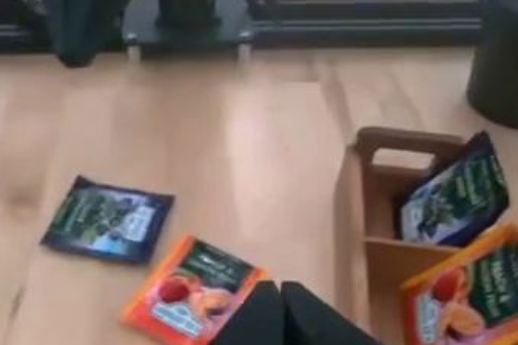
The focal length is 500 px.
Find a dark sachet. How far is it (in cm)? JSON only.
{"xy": [110, 219], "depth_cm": 35.0}
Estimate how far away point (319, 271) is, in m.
0.333
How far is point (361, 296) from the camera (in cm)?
26.5
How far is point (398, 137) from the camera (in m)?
0.327
